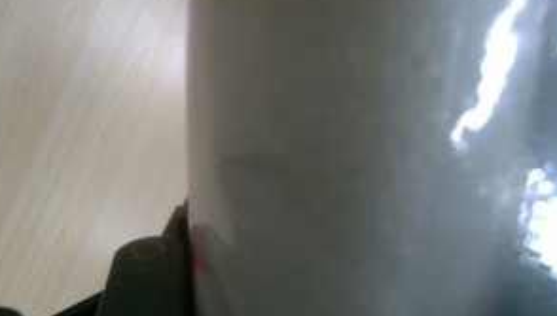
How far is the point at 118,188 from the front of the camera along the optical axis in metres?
0.32

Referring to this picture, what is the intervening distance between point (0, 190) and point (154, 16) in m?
0.15

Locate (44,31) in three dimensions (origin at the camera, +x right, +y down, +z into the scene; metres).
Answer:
(-0.122, -0.067, 0.215)

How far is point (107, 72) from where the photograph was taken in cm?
27.3

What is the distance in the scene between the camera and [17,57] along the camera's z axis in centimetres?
20.7

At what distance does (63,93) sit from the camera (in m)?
0.25

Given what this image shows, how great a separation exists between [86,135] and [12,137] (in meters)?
0.06

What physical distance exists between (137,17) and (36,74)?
0.08 meters

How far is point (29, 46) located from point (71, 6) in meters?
0.03

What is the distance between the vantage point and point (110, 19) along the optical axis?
25.7cm

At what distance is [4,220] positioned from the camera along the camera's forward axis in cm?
25.2

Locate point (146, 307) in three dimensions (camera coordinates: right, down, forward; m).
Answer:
(-0.020, 0.022, 0.061)

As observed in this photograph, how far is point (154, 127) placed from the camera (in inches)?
12.66

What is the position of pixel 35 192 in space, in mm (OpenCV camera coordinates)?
(-156, 22, 264)

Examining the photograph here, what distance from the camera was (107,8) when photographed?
24.9 centimetres

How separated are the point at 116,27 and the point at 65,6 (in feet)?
0.15

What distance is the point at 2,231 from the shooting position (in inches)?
10.07
